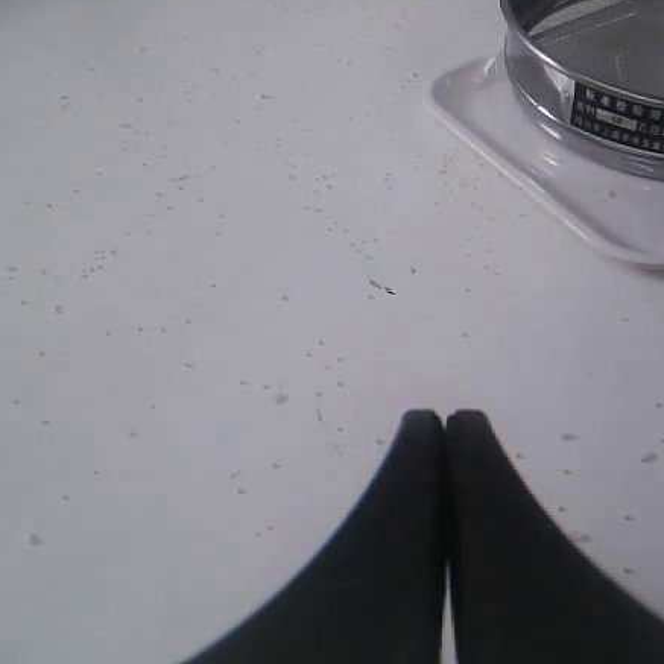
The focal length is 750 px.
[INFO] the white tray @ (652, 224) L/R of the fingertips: right
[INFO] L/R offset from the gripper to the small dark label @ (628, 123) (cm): 8.7 to the right
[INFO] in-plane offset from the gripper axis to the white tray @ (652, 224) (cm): 9.9 to the right, then 3.0 down
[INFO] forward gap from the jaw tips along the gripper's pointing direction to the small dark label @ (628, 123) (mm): 240
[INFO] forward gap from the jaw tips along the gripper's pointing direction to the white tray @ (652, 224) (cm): 22.5
